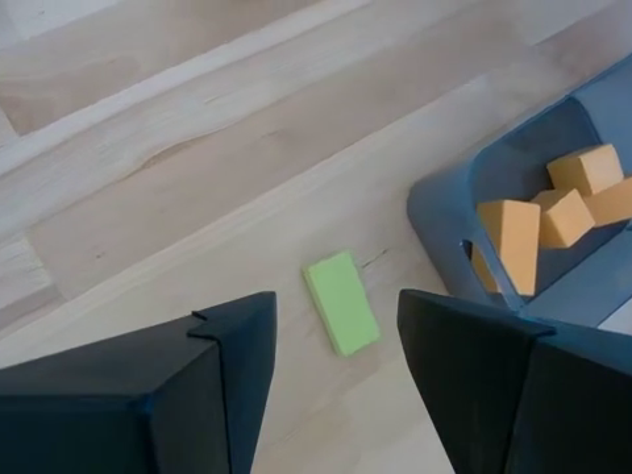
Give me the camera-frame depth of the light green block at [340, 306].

10.6 inches.

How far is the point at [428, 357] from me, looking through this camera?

3.6 inches.

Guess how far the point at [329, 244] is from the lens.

11.1 inches.

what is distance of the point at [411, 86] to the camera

12.1 inches.

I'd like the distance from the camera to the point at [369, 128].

11.6 inches.

